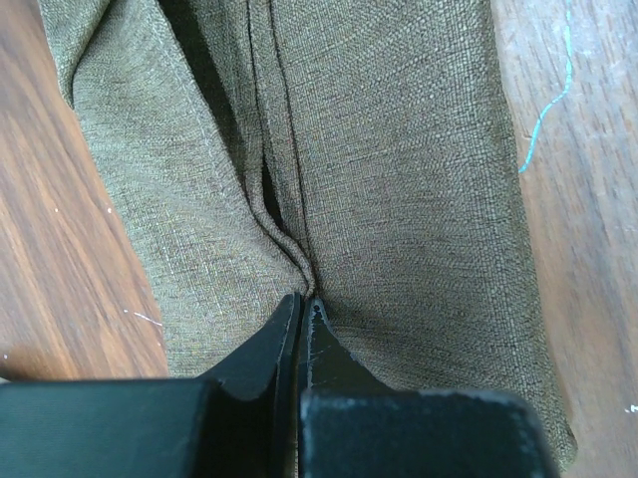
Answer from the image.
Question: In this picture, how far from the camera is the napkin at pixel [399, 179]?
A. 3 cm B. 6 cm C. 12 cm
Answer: C.

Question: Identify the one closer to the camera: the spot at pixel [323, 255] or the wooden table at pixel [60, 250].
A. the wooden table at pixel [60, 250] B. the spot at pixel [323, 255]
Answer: B.

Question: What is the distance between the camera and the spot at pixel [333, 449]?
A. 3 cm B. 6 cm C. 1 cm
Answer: A.

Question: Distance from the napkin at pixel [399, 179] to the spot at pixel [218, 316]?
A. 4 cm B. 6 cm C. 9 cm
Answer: C.

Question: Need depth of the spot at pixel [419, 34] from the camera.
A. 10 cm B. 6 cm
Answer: A.

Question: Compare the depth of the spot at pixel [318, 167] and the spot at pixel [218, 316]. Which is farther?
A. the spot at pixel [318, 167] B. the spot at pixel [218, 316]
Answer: B.

